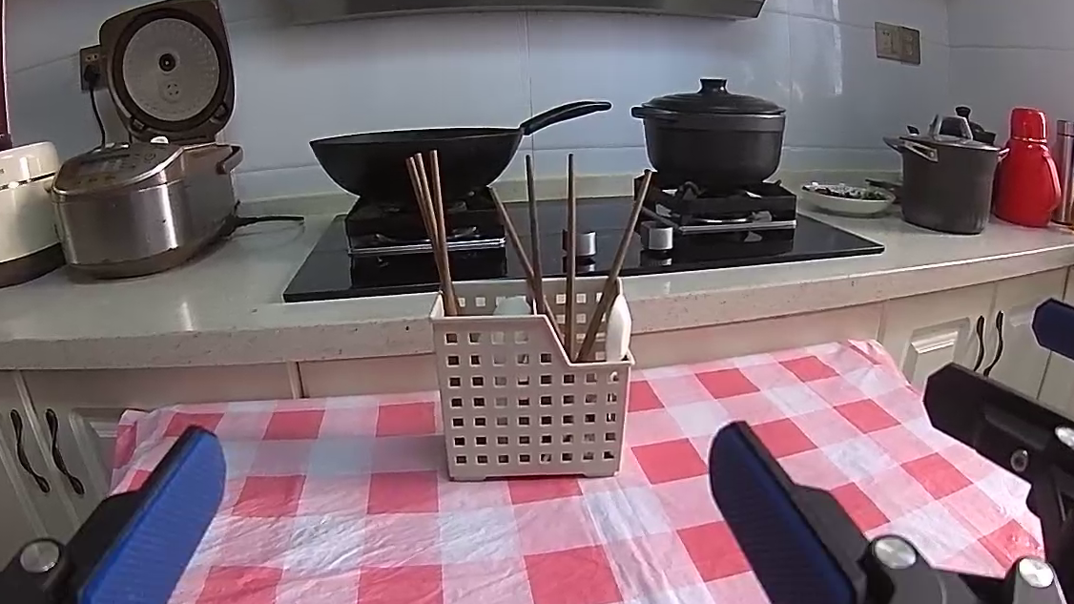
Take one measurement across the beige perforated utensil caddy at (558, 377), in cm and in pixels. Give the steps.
True span ≈ 14.2 cm
Edges: (439, 381), (629, 376)
Apparent span = √((629 - 439)² + (381 - 376)²) = 190 px
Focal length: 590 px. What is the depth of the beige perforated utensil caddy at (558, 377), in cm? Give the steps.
Distance from the camera = focal length · true span / apparent span = 590 · 14.2 / 190 = 44.1 cm
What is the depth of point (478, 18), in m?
1.060
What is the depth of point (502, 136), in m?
0.754
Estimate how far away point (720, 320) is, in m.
0.599
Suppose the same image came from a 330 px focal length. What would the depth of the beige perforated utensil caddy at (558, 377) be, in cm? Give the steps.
Distance from the camera = focal length · true span / apparent span = 330 · 14.2 / 190 = 24.7 cm
